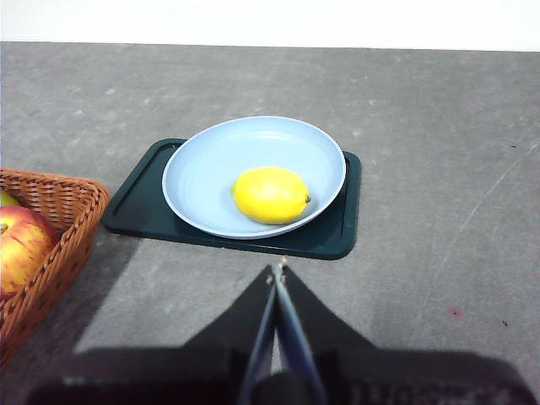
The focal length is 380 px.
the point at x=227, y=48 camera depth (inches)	28.7
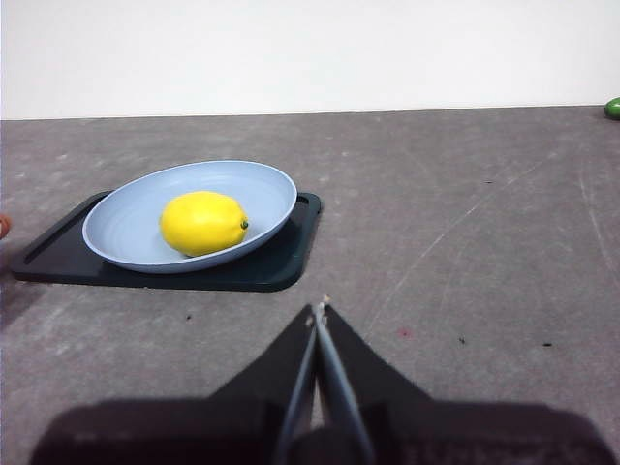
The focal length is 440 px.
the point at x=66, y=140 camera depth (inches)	28.0
